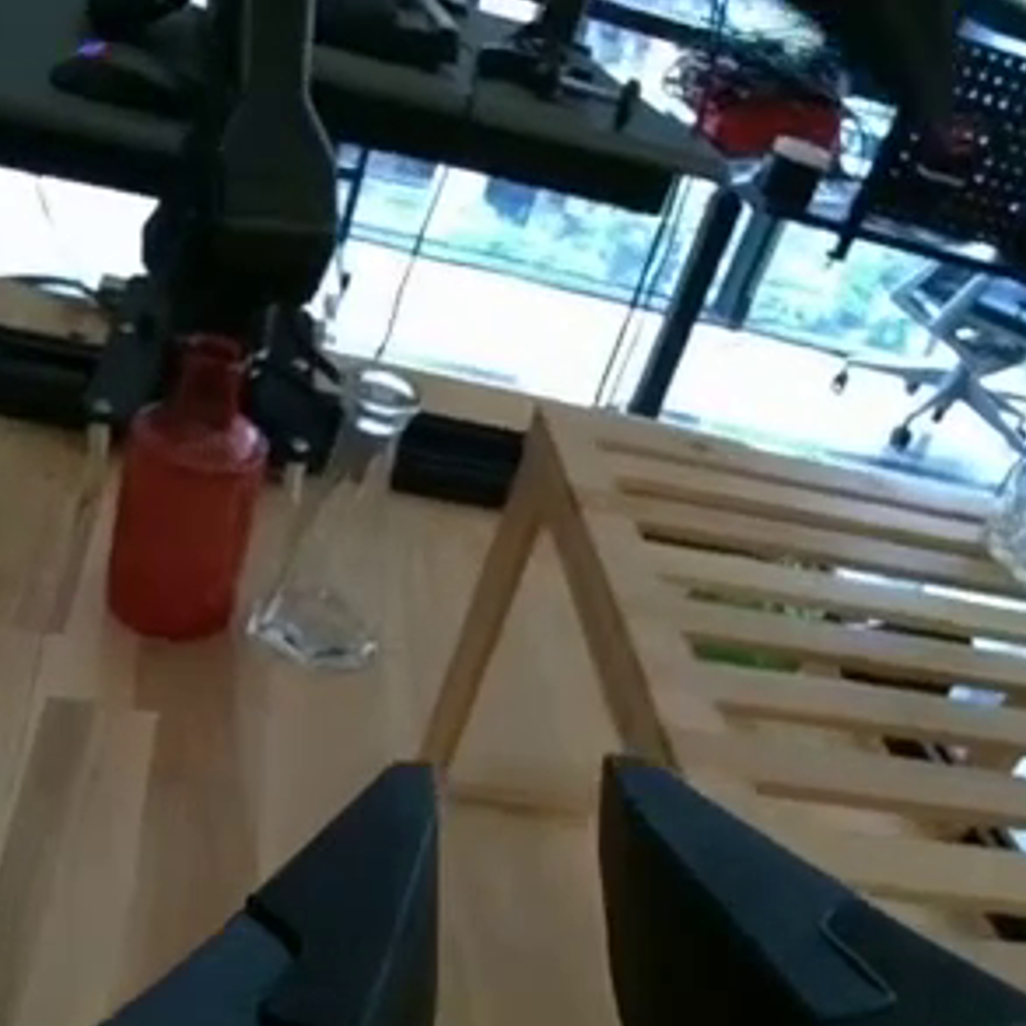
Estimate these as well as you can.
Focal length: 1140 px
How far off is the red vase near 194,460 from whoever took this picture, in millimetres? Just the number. 464
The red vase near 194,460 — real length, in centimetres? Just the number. 13.1
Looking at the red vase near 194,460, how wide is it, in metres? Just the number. 0.054
